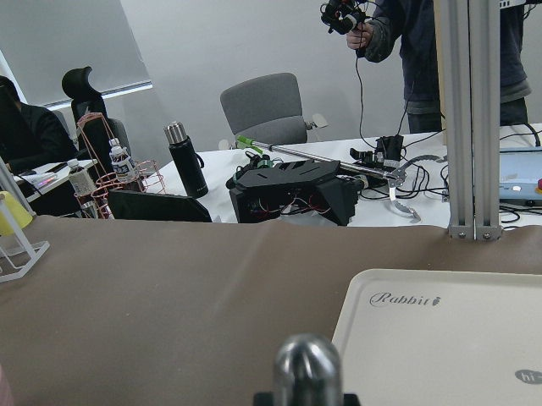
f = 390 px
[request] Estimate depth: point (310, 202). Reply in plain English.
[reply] Point (310, 202) is at a depth of 93.7 centimetres.
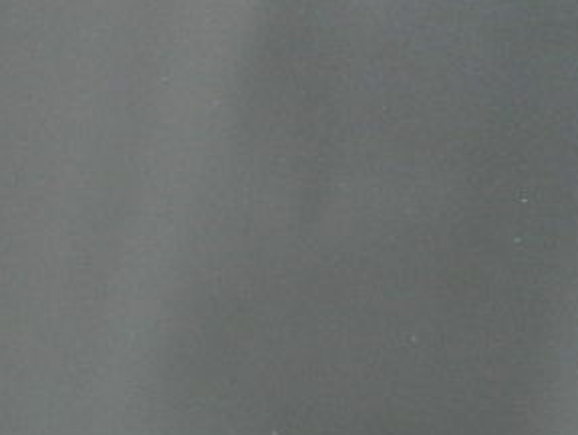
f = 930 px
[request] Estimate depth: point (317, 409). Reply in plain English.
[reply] Point (317, 409) is at a depth of 29.7 centimetres.
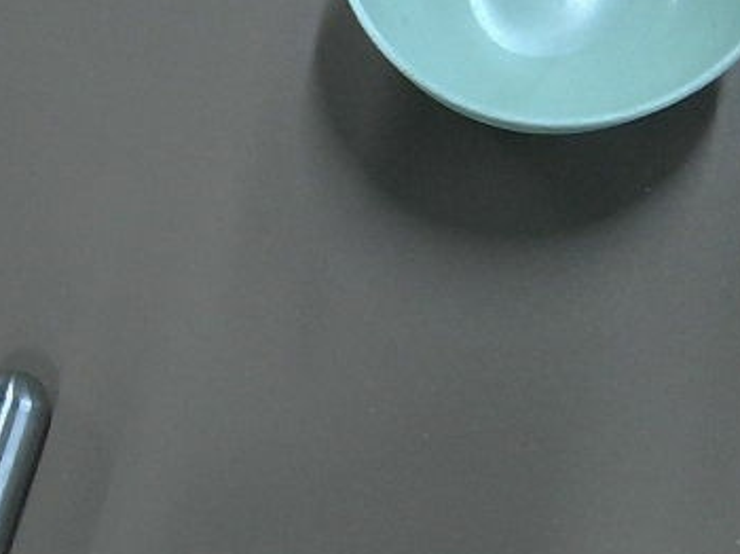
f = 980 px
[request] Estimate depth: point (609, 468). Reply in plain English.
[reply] Point (609, 468) is at a depth of 31.4 centimetres.
